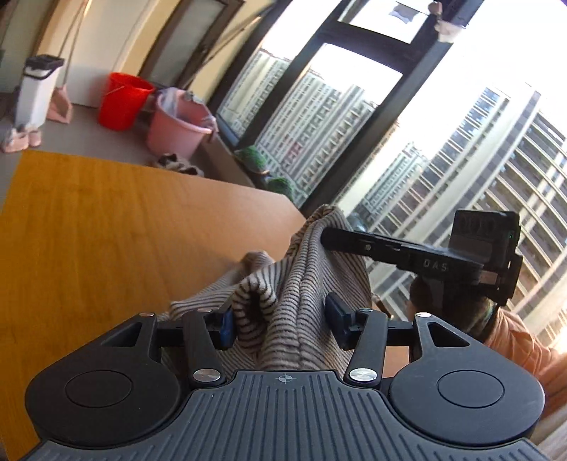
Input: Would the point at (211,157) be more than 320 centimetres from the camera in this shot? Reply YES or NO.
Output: NO
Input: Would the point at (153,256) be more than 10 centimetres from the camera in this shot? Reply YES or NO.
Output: YES
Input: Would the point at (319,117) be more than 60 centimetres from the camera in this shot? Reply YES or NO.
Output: YES
